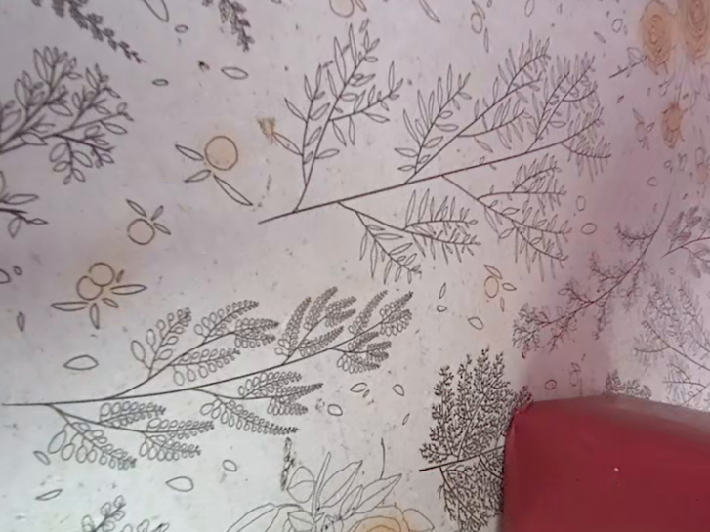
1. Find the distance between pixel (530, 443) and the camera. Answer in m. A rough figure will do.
0.23 metres
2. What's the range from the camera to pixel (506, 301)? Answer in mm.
238 millimetres
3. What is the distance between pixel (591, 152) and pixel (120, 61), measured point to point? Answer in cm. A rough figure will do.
19 centimetres
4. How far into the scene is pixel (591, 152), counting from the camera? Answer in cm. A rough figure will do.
27 centimetres
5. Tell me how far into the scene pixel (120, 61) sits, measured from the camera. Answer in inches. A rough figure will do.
6 inches
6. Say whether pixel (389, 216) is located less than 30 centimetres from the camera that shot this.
Yes
